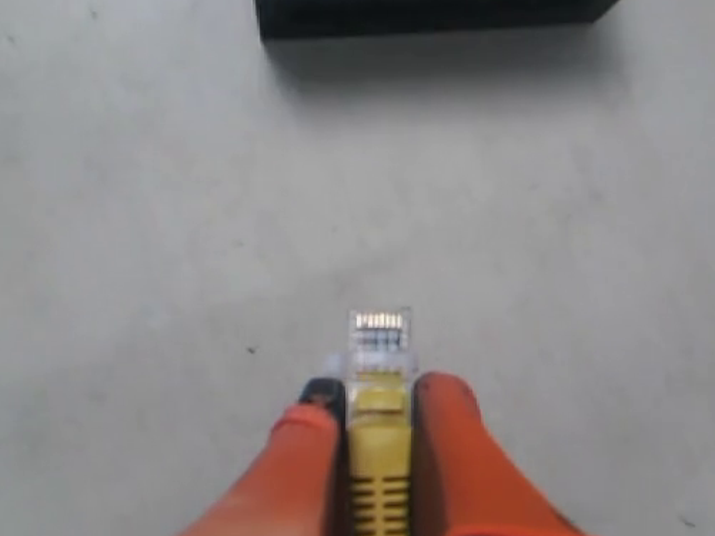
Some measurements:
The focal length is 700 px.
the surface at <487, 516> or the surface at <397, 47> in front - The surface at <487, 516>.
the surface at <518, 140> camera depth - 17 centimeters.
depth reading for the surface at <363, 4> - 14 centimeters.
